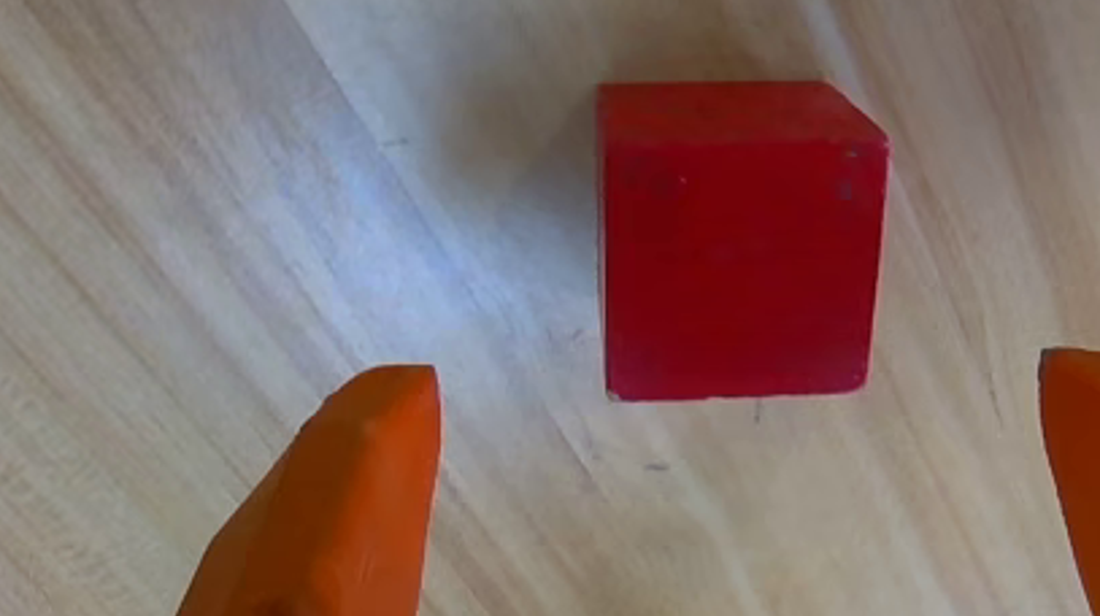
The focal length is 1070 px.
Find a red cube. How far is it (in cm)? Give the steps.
Pixel: (739, 239)
Edge pixels: (604, 241), (882, 241)
Apparent size = 882 − 604 = 278 px
Actual size ≈ 4.0 cm
Distance = focal length × actual size / apparent size = 1070 × 4.0 / 278 = 15.4 cm
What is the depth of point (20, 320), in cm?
18.6
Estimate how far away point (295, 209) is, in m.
0.183
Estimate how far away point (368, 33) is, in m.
0.172
